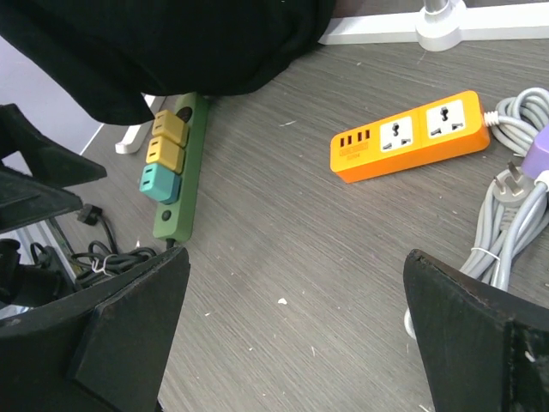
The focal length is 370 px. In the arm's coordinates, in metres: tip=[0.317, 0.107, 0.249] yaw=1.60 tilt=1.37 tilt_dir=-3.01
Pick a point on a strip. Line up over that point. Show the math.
Strip: pixel (174, 219)
Where the gripper would land: (408, 335)
Gap right in the image ≈ -0.285 m
Gap up in the image ≈ 0.166 m
Image right, in the arm's axes = (cos(yaw), sin(yaw)) = (cos(1.60), sin(1.60)) = (-0.029, 1.000)
Image up, in the arm's axes = (-sin(yaw), cos(yaw)) = (-1.000, -0.029)
Move = gap right × image right + gap up × image up = -0.285 × (-0.029, 1.000) + 0.166 × (-1.000, -0.029) = (-0.158, -0.290) m
Target = tip + move = (0.317, 0.107) + (-0.158, -0.290) = (0.159, -0.183) m
Length of the move = √((-0.158)² + (-0.290)²) = 0.330 m
Lined up already (within 0.02 m)? 0.330 ≥ 0.02, so no
